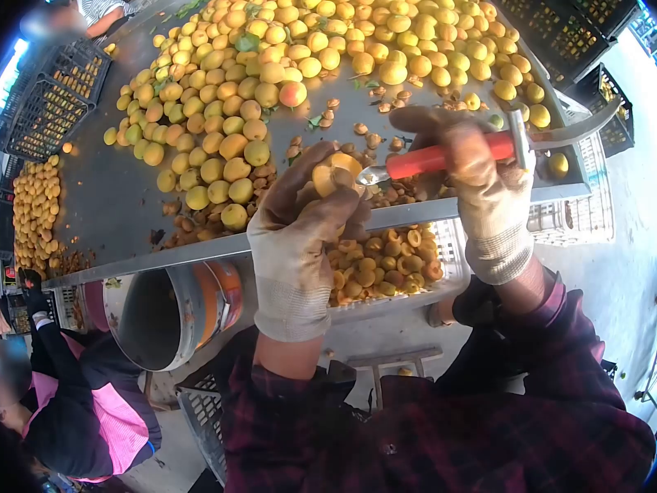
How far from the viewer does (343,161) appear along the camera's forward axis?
19.6cm

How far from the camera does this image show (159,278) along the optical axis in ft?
1.393

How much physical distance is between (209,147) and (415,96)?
1.245ft

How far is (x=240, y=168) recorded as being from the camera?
36.0cm

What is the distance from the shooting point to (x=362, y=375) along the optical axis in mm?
718

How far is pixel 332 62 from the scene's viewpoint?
1.226 ft

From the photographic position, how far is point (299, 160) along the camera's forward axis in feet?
0.651

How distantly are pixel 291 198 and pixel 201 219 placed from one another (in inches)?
9.77

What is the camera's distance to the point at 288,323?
0.185m

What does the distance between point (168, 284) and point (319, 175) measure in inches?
16.06

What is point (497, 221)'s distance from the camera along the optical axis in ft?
0.445

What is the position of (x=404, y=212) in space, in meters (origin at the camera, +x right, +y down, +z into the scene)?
(0.097, -0.043, 0.310)

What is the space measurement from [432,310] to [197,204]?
688 mm

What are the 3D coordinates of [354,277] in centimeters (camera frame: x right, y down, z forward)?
(6.0, 7.2, 57.5)

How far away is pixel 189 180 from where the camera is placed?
36.6 centimetres

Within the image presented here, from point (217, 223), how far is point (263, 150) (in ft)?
0.441

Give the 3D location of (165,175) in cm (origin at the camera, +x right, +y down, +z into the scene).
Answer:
(-30.3, -12.9, 38.1)
